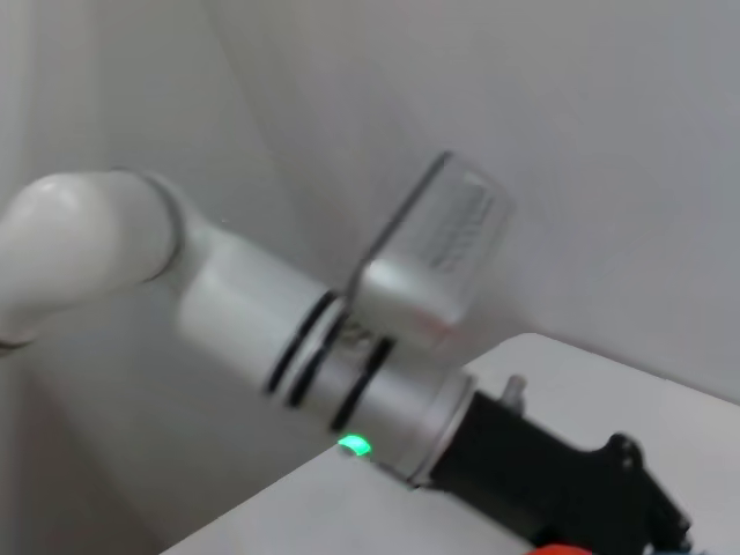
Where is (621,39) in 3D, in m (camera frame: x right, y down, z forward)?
(0.169, -0.166, 0.489)

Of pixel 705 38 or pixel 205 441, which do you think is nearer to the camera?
pixel 705 38

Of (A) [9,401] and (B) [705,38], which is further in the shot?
(A) [9,401]

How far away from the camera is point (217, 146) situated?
4.340ft

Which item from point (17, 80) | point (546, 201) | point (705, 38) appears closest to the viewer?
point (705, 38)

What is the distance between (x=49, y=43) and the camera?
3.876 feet

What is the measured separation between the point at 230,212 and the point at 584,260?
0.87 metres

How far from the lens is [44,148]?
122.9cm

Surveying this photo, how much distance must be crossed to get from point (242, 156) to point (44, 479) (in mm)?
737

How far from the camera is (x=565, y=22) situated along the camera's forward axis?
1.719 ft

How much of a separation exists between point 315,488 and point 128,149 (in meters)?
0.80

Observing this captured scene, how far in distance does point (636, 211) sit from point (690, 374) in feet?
0.52

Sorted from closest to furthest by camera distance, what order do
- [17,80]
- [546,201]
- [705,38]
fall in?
[705,38], [546,201], [17,80]

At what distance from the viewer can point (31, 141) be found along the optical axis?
121.8 cm

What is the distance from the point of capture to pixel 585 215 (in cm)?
63.7

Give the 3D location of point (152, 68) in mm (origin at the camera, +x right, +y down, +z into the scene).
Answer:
(-400, -373, 1251)

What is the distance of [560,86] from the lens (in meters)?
0.57

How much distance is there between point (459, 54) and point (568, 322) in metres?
0.30

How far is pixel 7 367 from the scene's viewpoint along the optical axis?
1285 millimetres

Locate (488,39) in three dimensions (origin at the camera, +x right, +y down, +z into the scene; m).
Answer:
(0.095, -0.207, 0.608)

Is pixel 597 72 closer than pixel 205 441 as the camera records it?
Yes

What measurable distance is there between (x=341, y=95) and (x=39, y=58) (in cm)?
57.7

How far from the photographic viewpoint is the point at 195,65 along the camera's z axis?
1272mm
